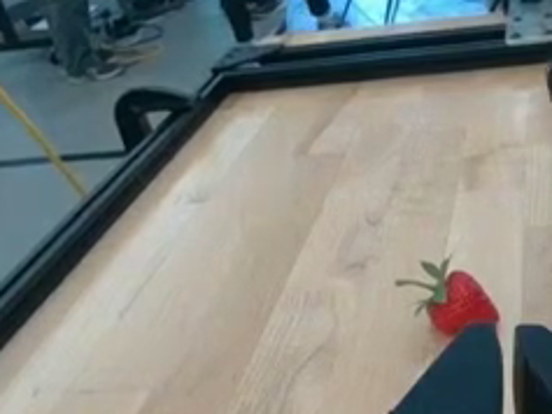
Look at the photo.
In this image, the surface at x=525, y=136 is behind the surface at x=357, y=357 by roughly 163 millimeters.
Measured from the camera, the surface at x=129, y=301 is 484 millimeters away.
From the surface at x=129, y=301 to the surface at x=357, y=357 it is 165 millimeters.
The surface at x=264, y=273 has a depth from the camera of 474 millimeters.
As far as I can tell, the surface at x=98, y=240 is 567 millimeters from the camera.
When the surface at x=513, y=208 and the surface at x=138, y=212 are compared by camera distance, the farther is the surface at x=138, y=212.
A string stretched from the surface at x=138, y=212 to the surface at x=264, y=273 would measure 153 millimeters.
